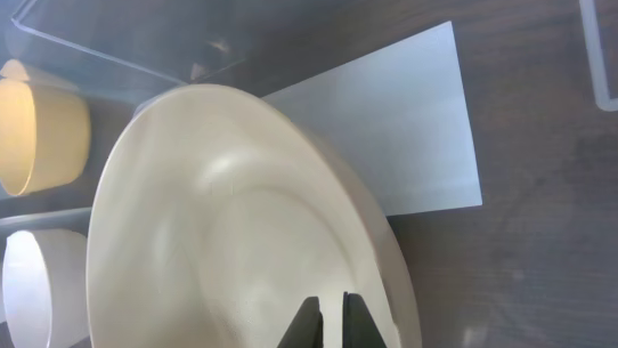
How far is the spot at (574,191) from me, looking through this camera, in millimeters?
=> 121 mm
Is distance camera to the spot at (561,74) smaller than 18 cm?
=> yes
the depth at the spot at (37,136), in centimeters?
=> 31 cm
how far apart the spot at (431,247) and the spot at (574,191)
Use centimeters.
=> 6 cm
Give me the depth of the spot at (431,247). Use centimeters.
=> 15 cm
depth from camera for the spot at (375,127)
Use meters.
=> 0.17 m
